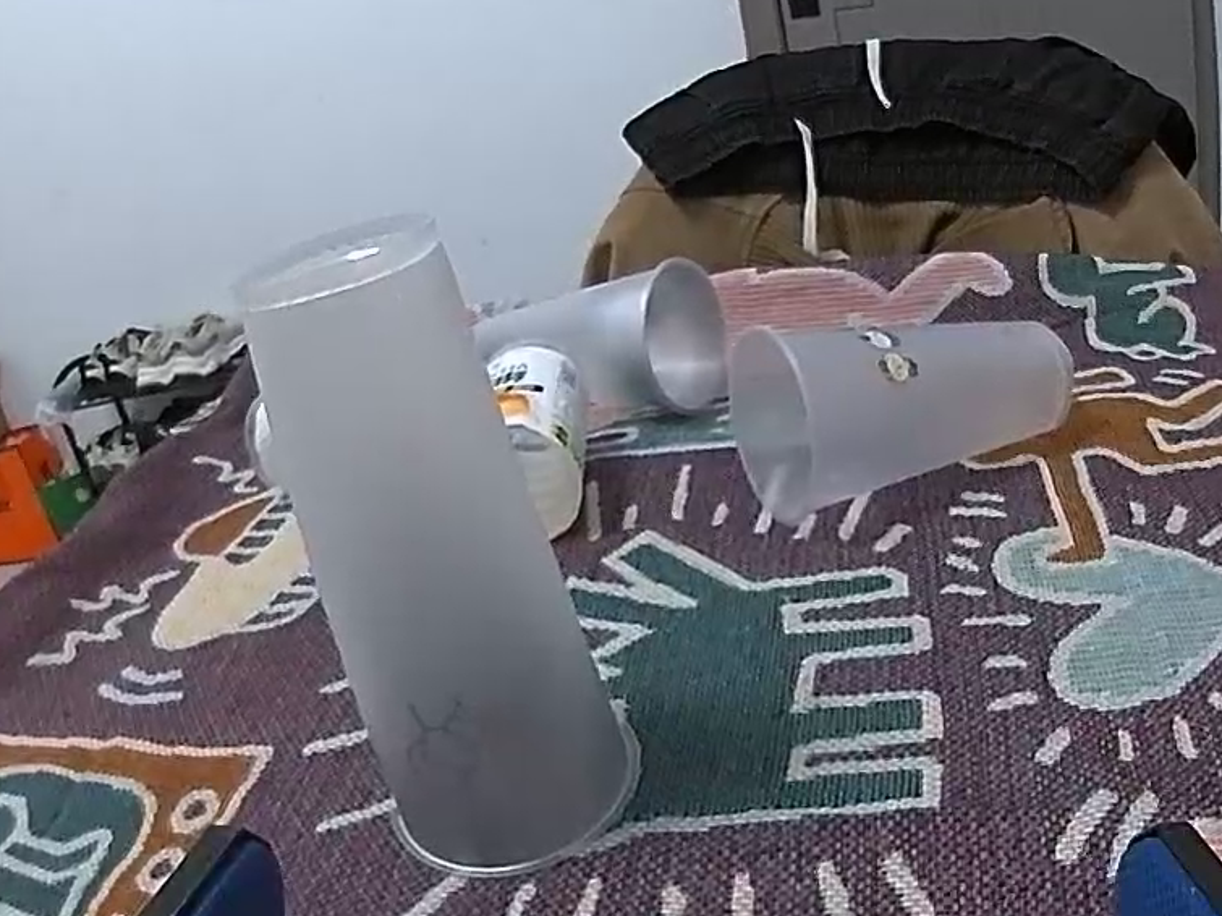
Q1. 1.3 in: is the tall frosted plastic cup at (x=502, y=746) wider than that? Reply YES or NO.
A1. YES.

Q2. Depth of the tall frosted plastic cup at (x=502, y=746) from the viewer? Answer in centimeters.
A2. About 28 cm.

